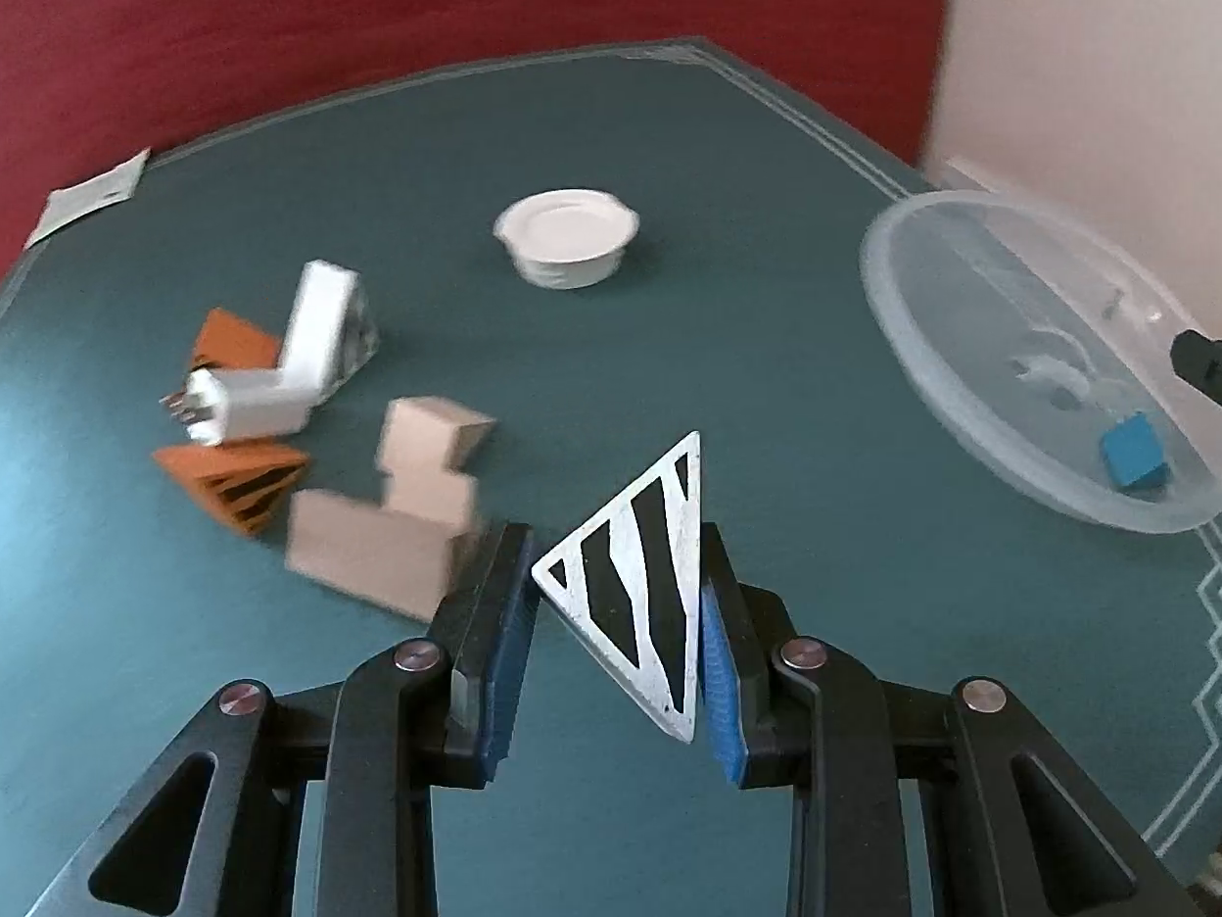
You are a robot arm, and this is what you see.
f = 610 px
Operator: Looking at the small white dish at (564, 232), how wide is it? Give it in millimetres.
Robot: 69 mm
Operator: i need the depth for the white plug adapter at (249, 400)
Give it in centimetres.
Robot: 20 cm
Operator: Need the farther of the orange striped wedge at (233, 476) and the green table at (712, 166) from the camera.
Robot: the green table
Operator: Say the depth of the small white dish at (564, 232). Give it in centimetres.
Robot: 30 cm
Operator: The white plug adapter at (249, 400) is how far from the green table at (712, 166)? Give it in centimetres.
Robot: 32 cm
